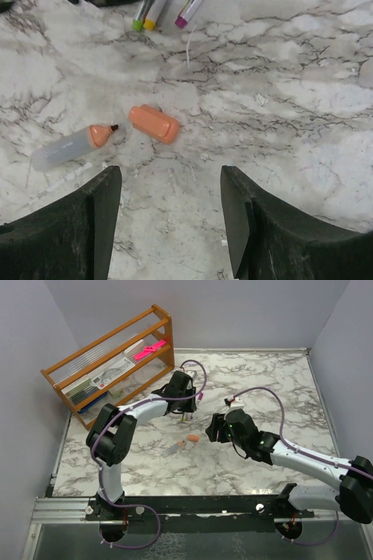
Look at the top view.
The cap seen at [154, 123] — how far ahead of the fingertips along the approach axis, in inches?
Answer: 3.7 inches.
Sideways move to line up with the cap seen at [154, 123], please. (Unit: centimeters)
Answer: From here, 1.8 centimeters to the left.
